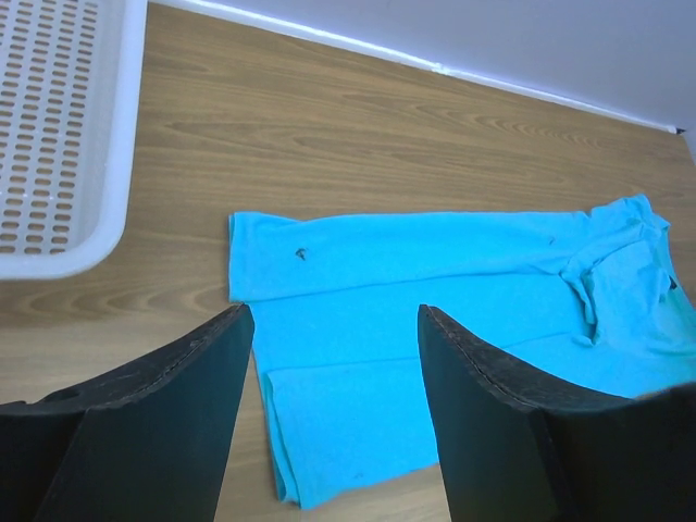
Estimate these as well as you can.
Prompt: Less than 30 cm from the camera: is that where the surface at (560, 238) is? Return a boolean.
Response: false

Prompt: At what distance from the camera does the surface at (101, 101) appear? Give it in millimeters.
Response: 365 mm

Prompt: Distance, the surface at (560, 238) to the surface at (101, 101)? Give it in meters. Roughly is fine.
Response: 0.52 m

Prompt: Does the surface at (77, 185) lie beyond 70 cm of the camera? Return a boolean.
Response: false

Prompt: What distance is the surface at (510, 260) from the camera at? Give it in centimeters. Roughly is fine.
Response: 49 cm

